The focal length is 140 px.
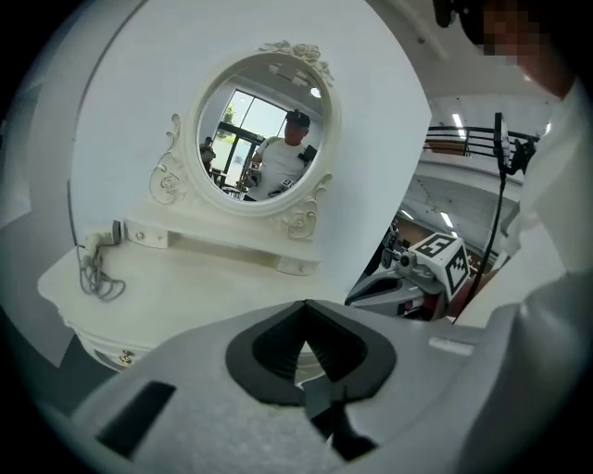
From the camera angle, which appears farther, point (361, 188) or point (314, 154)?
point (361, 188)

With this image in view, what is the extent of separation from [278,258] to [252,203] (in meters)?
0.233

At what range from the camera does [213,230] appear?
43.3cm

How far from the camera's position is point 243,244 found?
443mm

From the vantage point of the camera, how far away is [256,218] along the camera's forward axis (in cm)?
52.5

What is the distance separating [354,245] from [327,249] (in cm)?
17.5

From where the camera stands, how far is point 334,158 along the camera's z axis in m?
0.518

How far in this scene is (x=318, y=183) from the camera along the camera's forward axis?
0.543 metres

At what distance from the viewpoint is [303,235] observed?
2.024 ft

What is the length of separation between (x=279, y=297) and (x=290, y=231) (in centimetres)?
27.9

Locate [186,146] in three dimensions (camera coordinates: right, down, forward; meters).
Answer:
(-0.358, -0.288, 0.332)

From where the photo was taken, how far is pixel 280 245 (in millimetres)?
527

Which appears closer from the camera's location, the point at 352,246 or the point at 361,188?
the point at 361,188

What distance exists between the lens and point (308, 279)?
54.6cm

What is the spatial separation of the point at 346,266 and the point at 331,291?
0.321 m

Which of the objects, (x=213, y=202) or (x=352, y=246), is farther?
(x=352, y=246)

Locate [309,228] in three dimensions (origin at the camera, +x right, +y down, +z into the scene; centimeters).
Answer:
(4.8, -3.6, 61.2)

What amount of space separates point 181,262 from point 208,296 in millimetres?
153

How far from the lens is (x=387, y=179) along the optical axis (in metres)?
0.638

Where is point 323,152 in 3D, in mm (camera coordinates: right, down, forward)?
(102, -334, 501)

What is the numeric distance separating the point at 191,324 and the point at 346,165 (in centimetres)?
73.0
